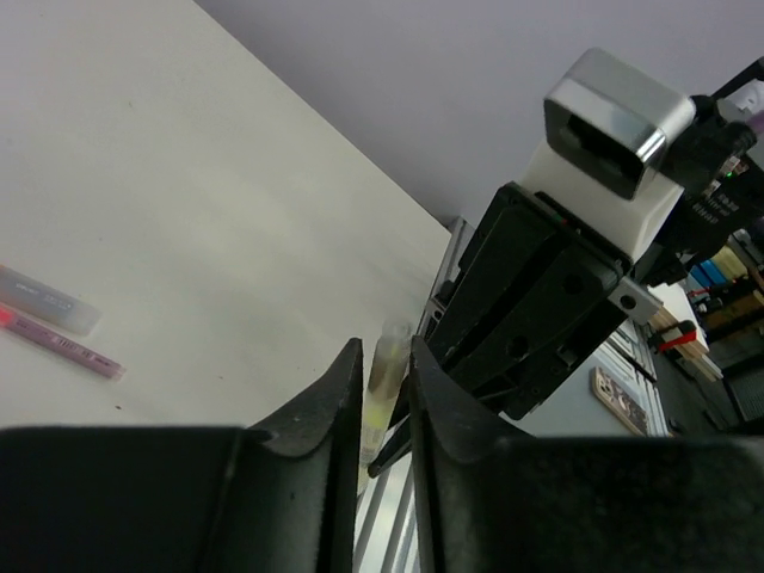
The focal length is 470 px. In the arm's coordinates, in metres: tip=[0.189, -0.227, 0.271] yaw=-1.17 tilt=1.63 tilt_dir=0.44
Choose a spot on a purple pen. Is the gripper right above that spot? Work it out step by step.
Purple pen: at (28, 328)
Where the gripper would land: (154, 542)
Offset right in the picture ≈ -0.126 m
Offset up in the picture ≈ 0.112 m
Picture right, in the arm's axes = (cos(yaw), sin(yaw)) = (cos(-1.17), sin(-1.17)) = (0.390, -0.921)
Picture up, in the arm's axes = (-sin(yaw), cos(yaw)) = (0.921, 0.390)
Move = offset right × picture right + offset up × picture up = -0.126 × (0.390, -0.921) + 0.112 × (0.921, 0.390) = (0.054, 0.160) m
Target = tip + move = (0.189, -0.227) + (0.054, 0.160) = (0.243, -0.067) m
Length of the move = √(0.054² + 0.160²) = 0.169 m
Lined up (within 0.02 m)? 0.169 ≥ 0.02, so no
